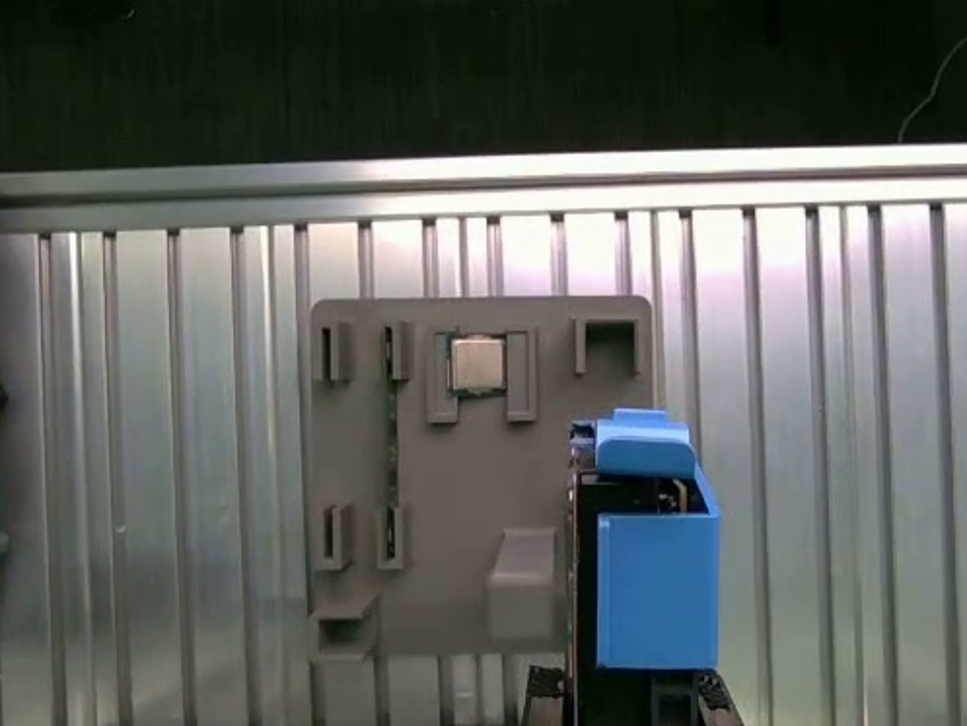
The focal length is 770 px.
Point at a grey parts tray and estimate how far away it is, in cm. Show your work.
Position in the image: (444, 405)
Endpoints: (480, 300), (480, 653)
Size in pixels = 653 - 300 = 353 px
Actual size ≈ 21.4 cm
Depth = focal length · actual size / size in pixels = 770 · 21.4 / 353 = 46.7 cm
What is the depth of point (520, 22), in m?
1.29
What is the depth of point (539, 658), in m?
0.47
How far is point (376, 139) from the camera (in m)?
1.29
